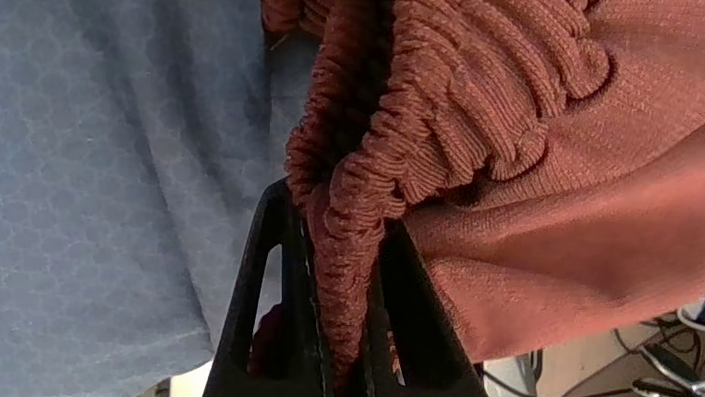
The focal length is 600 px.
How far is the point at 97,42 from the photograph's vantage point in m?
0.147

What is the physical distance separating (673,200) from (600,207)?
2.7cm

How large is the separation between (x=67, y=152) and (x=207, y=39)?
4.8 cm

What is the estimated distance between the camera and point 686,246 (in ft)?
0.592

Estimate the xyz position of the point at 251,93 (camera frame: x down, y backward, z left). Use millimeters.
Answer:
(-29, -164, 28)

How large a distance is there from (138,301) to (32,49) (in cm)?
8.4

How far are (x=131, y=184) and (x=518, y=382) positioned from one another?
0.701m

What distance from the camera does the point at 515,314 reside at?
162 millimetres

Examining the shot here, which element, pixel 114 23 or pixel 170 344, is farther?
pixel 170 344

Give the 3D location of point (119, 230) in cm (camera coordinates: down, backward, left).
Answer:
(0.9, -17.1, 6.9)

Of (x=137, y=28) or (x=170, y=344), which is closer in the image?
(x=137, y=28)

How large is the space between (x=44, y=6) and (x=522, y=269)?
0.137 m

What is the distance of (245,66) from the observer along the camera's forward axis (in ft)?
0.527

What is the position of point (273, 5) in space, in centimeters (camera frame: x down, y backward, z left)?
(-4.9, -15.3, 2.0)

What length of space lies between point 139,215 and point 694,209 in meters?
0.155

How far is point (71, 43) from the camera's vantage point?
14.5 cm

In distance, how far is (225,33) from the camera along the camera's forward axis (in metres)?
0.156

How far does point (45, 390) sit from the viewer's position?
0.198 meters

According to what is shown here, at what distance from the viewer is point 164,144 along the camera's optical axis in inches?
5.86

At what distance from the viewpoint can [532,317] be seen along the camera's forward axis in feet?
0.541
